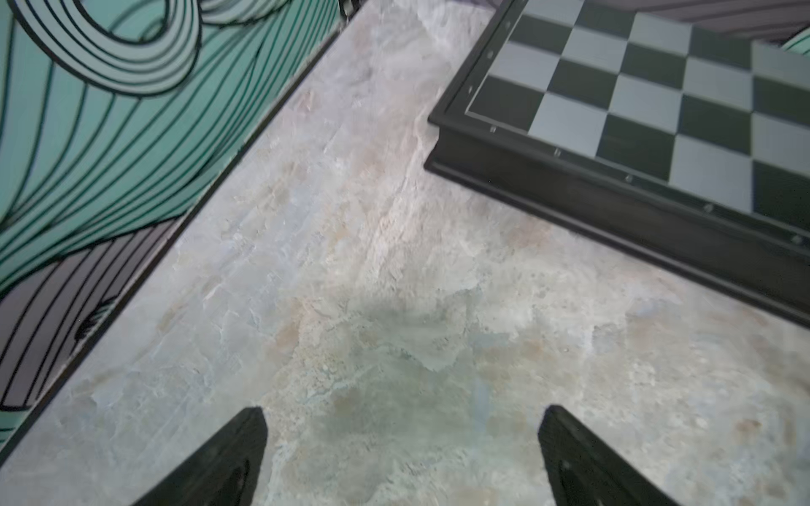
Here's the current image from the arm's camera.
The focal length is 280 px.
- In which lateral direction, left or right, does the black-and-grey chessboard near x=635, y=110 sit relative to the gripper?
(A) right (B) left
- (A) right
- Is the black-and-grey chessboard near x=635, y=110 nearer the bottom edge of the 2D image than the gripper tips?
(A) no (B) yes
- (A) no
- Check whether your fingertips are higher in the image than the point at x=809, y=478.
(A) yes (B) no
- (A) yes
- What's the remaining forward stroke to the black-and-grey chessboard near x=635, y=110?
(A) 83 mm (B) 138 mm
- (B) 138 mm
